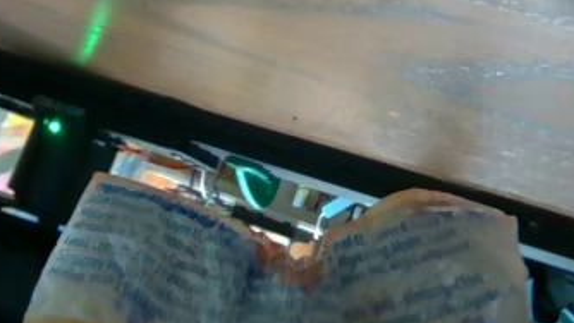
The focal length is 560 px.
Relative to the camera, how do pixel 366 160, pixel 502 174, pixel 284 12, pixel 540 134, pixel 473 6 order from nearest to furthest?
pixel 473 6 < pixel 284 12 < pixel 540 134 < pixel 502 174 < pixel 366 160

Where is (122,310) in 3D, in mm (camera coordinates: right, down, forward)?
(-19, 17, 65)

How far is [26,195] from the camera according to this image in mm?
377

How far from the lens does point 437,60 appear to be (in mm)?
134

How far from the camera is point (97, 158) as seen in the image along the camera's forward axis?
39.7cm

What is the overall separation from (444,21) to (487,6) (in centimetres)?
1.3

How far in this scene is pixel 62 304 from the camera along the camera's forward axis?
0.066 meters

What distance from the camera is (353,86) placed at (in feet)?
0.587

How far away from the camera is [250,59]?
189 millimetres

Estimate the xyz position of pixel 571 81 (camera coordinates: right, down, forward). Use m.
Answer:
(0.062, -0.017, 0.121)

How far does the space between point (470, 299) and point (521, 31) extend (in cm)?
6.2

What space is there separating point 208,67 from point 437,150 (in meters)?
0.098

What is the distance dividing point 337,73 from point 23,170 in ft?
0.946

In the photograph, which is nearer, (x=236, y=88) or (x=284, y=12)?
(x=284, y=12)

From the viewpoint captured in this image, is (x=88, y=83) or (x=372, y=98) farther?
(x=88, y=83)

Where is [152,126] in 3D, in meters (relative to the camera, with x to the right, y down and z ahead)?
(-0.087, -0.023, 0.358)

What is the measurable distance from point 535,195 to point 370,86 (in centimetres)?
12.0

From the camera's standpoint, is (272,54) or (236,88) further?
(236,88)

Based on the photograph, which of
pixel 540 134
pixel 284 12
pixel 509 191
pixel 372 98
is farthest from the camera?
pixel 509 191

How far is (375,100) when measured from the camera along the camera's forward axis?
0.612 feet

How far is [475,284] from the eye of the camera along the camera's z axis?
0.067 m

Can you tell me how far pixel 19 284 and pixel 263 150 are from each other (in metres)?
0.177

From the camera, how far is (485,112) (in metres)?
0.160
